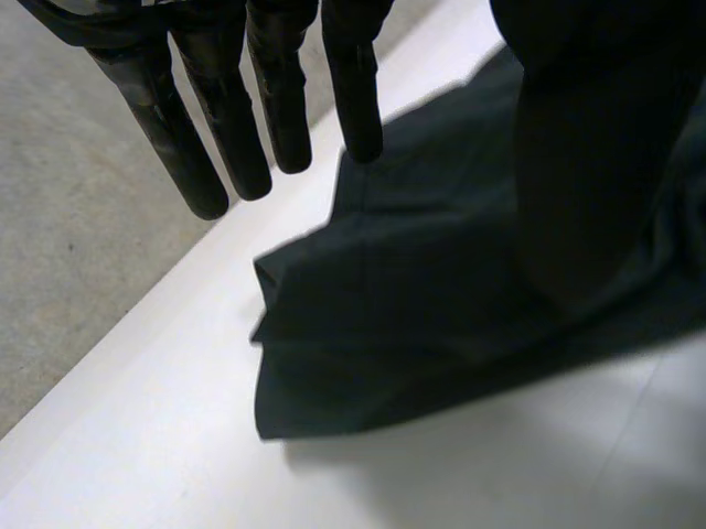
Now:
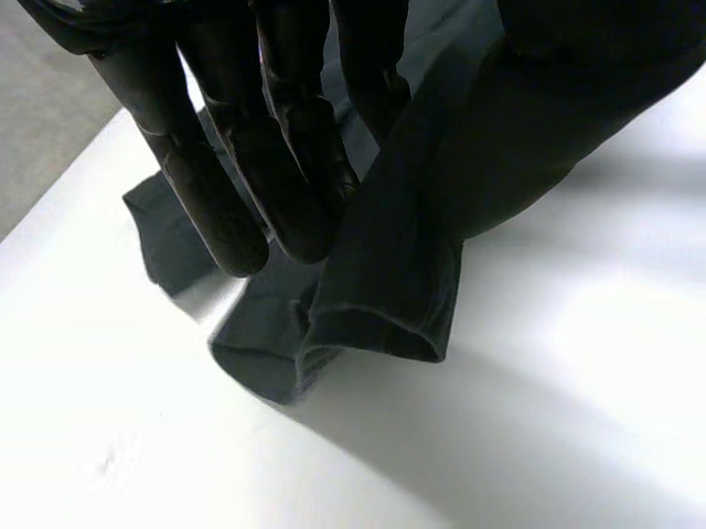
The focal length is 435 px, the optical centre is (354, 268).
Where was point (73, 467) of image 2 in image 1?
out of view
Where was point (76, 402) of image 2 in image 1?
out of view
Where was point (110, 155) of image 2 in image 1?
[254, 223]
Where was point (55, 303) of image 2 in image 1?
[147, 455]
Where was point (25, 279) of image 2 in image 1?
[119, 394]
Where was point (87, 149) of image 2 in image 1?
[224, 218]
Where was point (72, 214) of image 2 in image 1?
[195, 300]
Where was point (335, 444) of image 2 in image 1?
out of view
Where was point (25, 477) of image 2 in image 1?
out of view
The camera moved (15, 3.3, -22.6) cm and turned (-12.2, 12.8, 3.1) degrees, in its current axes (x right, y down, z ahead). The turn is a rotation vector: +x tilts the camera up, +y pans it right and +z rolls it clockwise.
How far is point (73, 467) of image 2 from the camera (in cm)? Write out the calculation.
In image 1: out of view, so can't triangulate
Estimated depth ≈ 34.1 cm
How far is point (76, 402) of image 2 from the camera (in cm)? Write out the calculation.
In image 1: out of view, so can't triangulate
Estimated depth ≈ 38.5 cm
